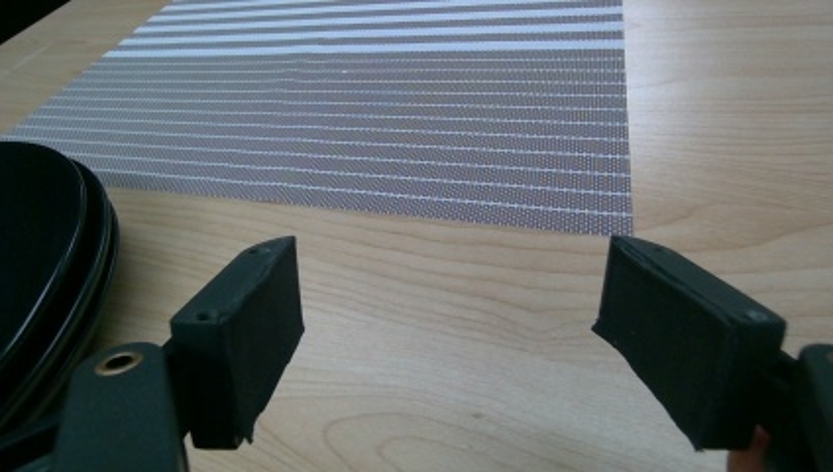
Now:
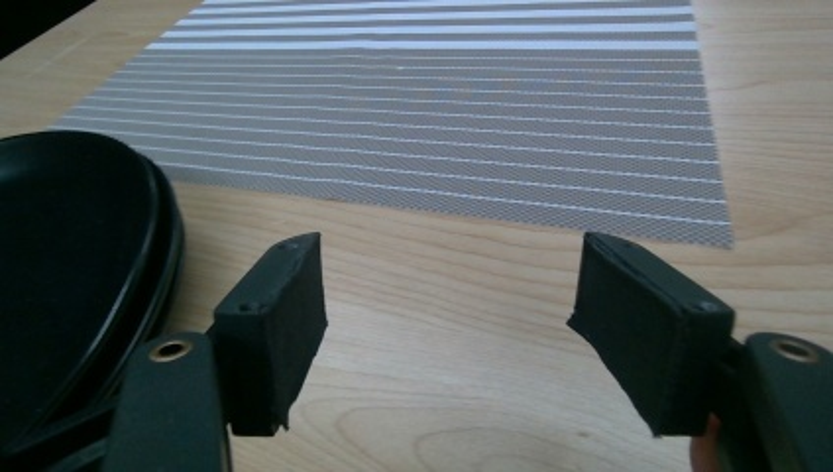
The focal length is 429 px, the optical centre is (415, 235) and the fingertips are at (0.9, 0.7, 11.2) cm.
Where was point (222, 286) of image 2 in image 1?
[161, 288]
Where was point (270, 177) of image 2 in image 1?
[212, 182]
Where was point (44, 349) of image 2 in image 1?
out of view
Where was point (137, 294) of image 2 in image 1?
[60, 295]
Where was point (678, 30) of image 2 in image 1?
[607, 30]
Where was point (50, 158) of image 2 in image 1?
out of view
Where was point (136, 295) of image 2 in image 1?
[58, 297]
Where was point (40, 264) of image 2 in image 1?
out of view
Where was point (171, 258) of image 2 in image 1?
[99, 260]
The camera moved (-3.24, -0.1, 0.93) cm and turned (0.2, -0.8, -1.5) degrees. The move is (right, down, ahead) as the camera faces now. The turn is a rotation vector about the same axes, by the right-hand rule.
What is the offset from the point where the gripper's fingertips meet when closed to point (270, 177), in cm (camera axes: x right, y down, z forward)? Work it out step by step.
Same point in image 1: (212, 182)
Lens distortion: small
Without the rotation = (212, 182) rotated by (-0.2, 0.8, 1.5) degrees = (221, 179)
Parallax in x = 221 - 270 = -49 px
Pixels from centre = 221 - 415 = -194 px
Depth = (focal length × move right - pixels from centre × move ahead) / parallax = (429 × (-3.24) - (-194) × 0.93) / (-49) = (-1389.96 - (-180.42)) / (-49) = -1209.54 / (-49) = 24.7 cm
Right of the camera = (x - centre x) × depth / focal length = (270 - 415) × 24.7 / 429 = -8.3 cm
Down from the camera = (y - centre y) × depth / focal length = (177 - 235) × 24.7 / 429 = -3.3 cm
Offset = (right, down, depth) - fingertips = (-8.3, -3.3, 24.7) - (0.9, 0.7, 11.2) = (-9.2, -4.0, 13.5) cm
Between the fingers? no
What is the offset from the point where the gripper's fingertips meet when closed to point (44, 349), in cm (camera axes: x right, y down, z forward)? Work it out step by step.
Same point in image 1: out of view, so can't triangulate
Depth by eye ≈ 16.2 cm
Right of the camera ≈ -14.2 cm
Down from the camera ≈ 4.3 cm
Offset = (right, down, depth) - fingertips = (-14.2, 4.3, 16.2) - (0.9, 0.7, 11.2) = (-15.1, 3.6, 5.0) cm
Between the fingers? no
